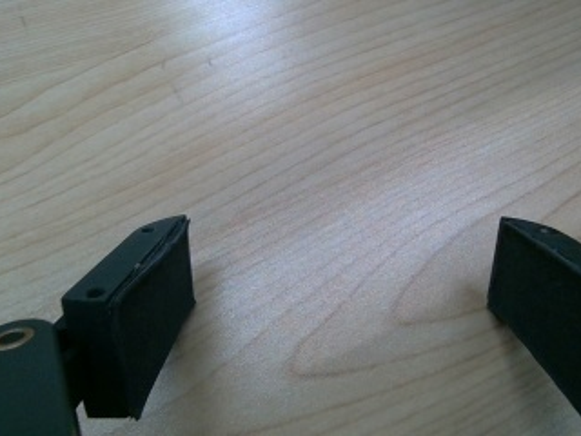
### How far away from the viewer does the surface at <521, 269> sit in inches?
3

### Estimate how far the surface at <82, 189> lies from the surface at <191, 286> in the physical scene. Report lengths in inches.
2

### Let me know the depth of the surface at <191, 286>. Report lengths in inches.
4

